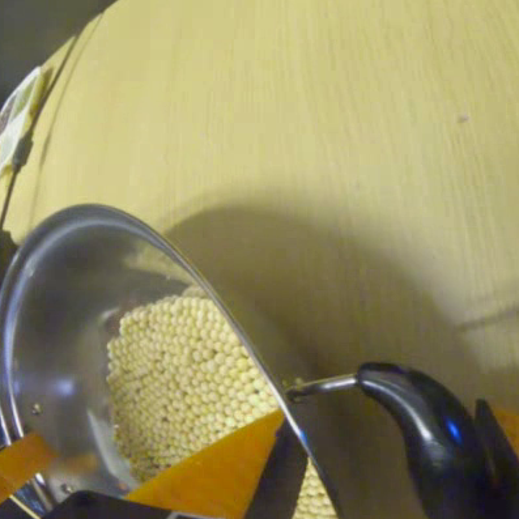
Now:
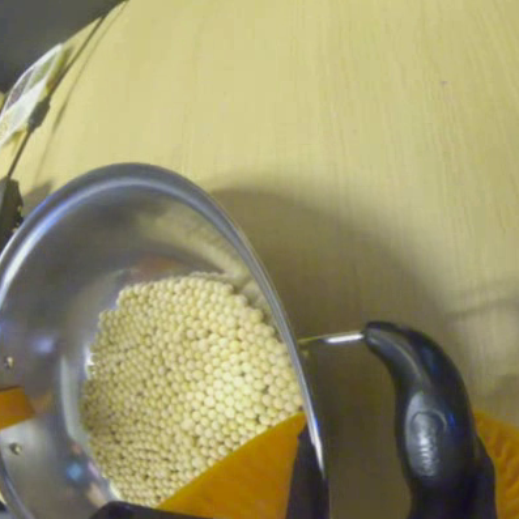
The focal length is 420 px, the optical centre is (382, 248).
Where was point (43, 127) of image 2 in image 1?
[30, 162]
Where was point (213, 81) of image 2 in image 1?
[196, 108]
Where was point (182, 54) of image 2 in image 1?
[161, 74]
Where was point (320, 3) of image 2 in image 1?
[307, 7]
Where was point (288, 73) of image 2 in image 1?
[276, 99]
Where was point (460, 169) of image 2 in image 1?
[486, 225]
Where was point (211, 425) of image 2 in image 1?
hidden
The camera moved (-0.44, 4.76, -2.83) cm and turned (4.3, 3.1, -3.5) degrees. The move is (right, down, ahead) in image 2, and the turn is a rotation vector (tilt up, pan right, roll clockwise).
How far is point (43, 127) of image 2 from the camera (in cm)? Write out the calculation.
Same point in image 1: (30, 162)
Lens distortion: too large to triangulate
Estimated depth ≈ 36.9 cm
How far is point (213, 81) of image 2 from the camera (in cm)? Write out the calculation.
Same point in image 1: (196, 108)
Lens distortion: too large to triangulate
Estimated depth ≈ 27.6 cm
